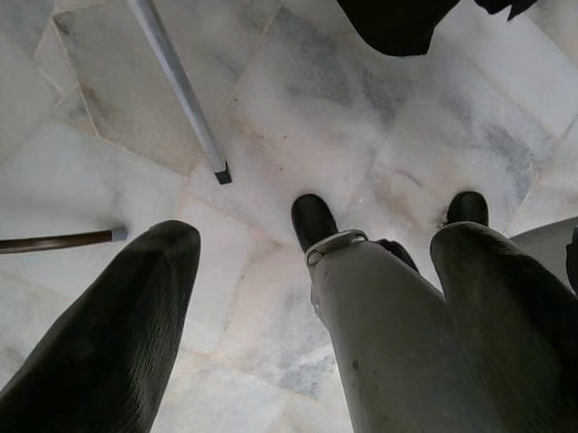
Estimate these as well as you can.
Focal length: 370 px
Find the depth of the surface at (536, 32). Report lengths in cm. Approx. 61.2 centimetres.
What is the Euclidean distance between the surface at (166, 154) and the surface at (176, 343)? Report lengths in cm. Approx. 57.1 centimetres.
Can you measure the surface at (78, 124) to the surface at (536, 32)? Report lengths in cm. Approx. 78.6 centimetres.
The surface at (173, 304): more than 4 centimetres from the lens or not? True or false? True.
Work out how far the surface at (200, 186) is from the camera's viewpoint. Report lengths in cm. Approx. 61.7 centimetres.
